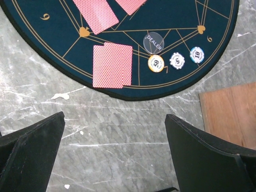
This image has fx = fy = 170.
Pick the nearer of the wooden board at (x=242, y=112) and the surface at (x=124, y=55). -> The surface at (x=124, y=55) sits closer.
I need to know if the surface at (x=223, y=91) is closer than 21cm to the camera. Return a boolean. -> false
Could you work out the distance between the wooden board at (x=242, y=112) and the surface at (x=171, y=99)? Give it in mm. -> About 204mm, straight-line.
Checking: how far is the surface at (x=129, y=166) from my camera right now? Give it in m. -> The camera is 0.373m from the surface at (x=129, y=166).
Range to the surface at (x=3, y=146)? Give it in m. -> Estimated at 0.074m.
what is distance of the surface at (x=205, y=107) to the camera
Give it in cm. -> The surface at (x=205, y=107) sits about 42.6cm away.
